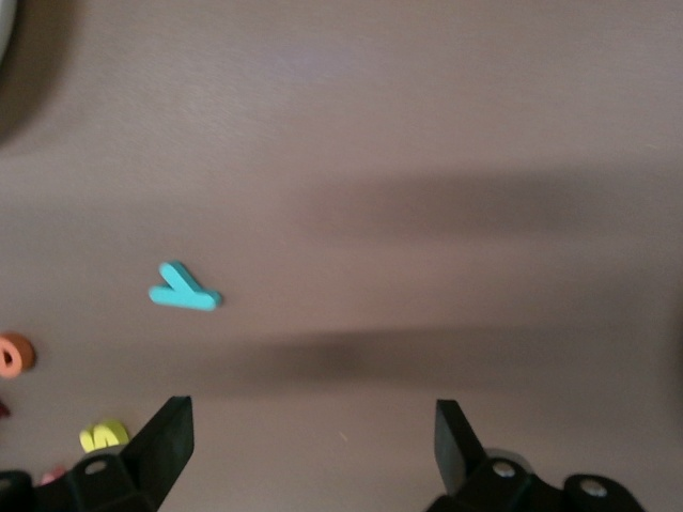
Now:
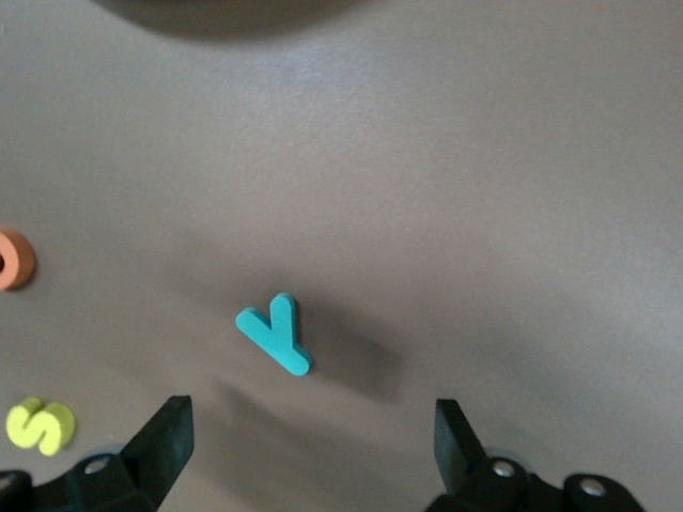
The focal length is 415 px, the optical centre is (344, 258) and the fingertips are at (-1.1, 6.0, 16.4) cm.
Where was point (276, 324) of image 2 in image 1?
[175, 285]
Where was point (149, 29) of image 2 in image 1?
out of view
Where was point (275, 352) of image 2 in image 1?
[188, 303]
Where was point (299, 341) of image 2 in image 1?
[201, 286]
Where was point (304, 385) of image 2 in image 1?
[222, 314]
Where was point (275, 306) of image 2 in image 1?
[165, 274]
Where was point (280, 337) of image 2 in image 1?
[184, 292]
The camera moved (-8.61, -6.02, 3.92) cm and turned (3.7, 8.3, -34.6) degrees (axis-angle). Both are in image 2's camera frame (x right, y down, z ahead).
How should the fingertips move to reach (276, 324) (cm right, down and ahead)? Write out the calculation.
Match in image 1: (175, 285)
Lens distortion: small
Corrected for the turn = (175, 285) rotated by (-3.7, -8.3, 34.6) degrees = (112, 187)
Parallax in x = 112 - 276 = -164 px
Pixels from centre = 112 - 344 = -232 px
Depth = (focal length × move right - pixels from centre × move ahead) / parallax = (415 × (-8.61) - (-232) × 3.92) / (-164) = (-3573.15 - (-909.44)) / (-164) = -2663.71 / (-164) = 16.2 cm
Right of the camera = (x - centre x) × depth / focal length = (276 - 344) × 16.2 / 415 = -2.7 cm
Down from the camera = (y - centre y) × depth / focal length = (324 - 258) × 16.2 / 415 = 2.6 cm
Offset = (right, down, depth) - fingertips = (-2.7, 2.6, 16.2) - (-1.1, 6.0, 16.4) = (-1.6, -3.4, -0.2) cm
Would the fingertips close on that exact spot? no
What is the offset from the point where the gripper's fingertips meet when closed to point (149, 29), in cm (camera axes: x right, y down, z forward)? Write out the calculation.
Match in image 1: out of view, so can't triangulate
Depth ≈ 15.4 cm
Right of the camera ≈ -7.4 cm
Down from the camera ≈ -8.6 cm
Offset = (right, down, depth) - fingertips = (-7.4, -8.6, 15.4) - (-1.1, 6.0, 16.4) = (-6.3, -14.6, -1.0) cm
Would the fingertips close on that exact spot? no
